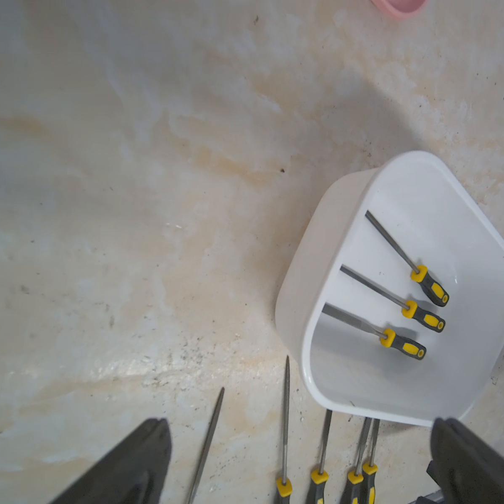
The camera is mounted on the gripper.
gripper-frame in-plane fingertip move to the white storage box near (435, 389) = right: 6.0 inches, down: 6.1 inches
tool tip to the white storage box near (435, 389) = 10.3 inches
